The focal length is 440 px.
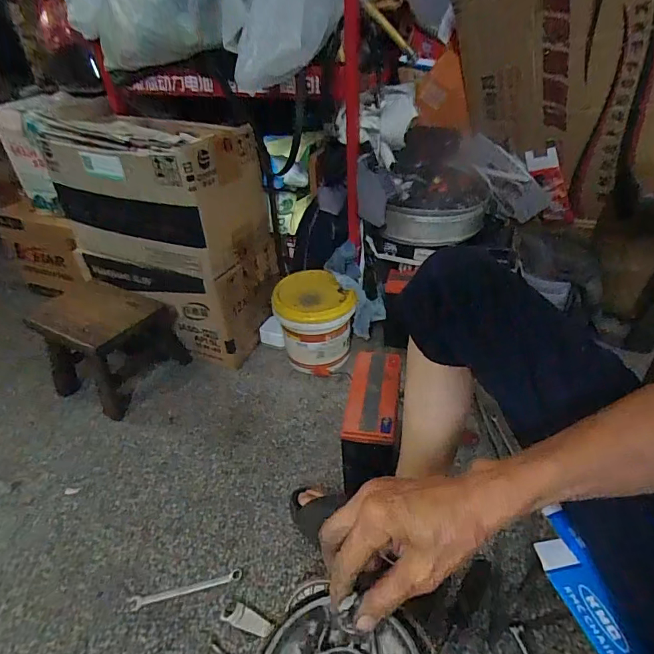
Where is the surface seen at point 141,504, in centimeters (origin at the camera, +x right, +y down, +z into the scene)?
(-31.6, 30.1, 74.0)

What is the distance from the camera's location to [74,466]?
81.4 cm

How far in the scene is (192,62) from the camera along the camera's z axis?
85.8cm

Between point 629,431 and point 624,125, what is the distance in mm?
697

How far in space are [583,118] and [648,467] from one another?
0.79 m

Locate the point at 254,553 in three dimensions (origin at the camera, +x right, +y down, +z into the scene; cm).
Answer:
(-11.0, 34.4, 66.2)

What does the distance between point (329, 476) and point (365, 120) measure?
2.244ft

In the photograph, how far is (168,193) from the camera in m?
0.77

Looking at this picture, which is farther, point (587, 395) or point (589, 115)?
point (587, 395)

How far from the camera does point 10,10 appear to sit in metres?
1.44

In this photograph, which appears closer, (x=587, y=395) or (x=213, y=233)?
(x=213, y=233)

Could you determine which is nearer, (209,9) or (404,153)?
(209,9)

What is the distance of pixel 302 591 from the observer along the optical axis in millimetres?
571

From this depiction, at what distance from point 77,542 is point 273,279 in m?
0.67

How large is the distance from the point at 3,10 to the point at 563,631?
215.8 centimetres

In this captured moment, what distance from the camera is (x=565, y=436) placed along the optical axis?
322 millimetres

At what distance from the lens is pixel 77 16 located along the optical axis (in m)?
0.92

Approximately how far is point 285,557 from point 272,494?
4.30 inches

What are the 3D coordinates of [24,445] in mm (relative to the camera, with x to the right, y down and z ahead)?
(-603, 236, 867)

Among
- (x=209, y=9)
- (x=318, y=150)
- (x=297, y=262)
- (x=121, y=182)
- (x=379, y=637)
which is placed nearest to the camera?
(x=379, y=637)

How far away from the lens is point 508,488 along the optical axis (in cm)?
29.7

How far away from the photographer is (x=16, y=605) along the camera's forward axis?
0.63m

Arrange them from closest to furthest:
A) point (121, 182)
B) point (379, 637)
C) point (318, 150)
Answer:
point (379, 637) → point (121, 182) → point (318, 150)
